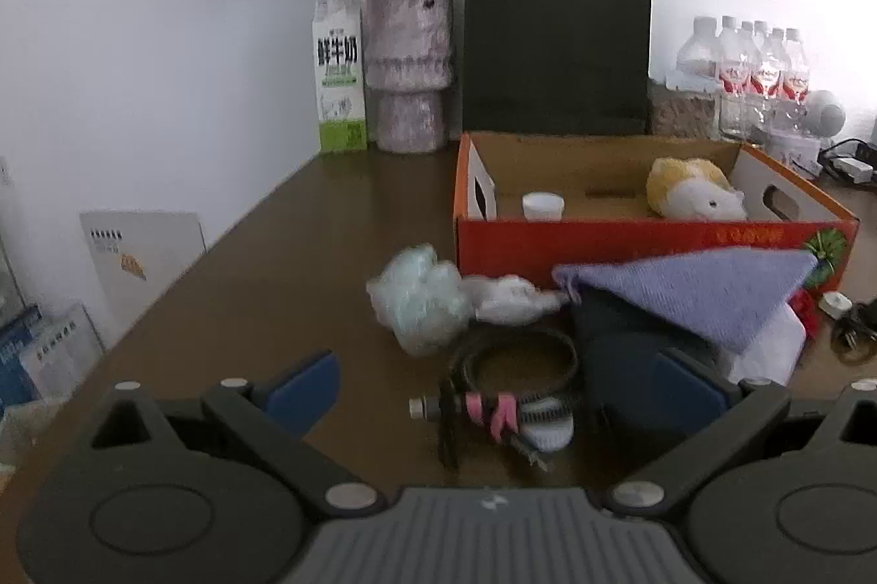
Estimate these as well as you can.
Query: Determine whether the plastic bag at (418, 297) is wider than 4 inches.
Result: no
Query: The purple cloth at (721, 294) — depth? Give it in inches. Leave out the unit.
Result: 9.3
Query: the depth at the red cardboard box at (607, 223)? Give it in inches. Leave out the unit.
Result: 12.4
